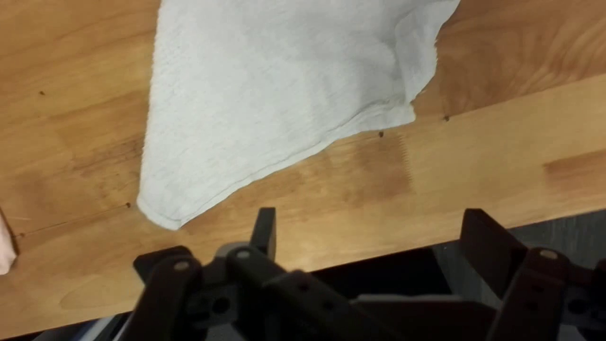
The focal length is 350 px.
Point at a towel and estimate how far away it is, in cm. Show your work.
Location: (274, 90)
Opposite edges: (148, 115), (414, 115)
Size in the image = 414 − 148 = 266 px
Physical size ≈ 26.3 cm
Distance = focal length × physical size / size in the image = 350 × 26.3 / 266 = 34.6 cm
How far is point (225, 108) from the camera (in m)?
0.345
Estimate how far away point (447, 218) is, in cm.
38.5
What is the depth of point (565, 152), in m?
0.345
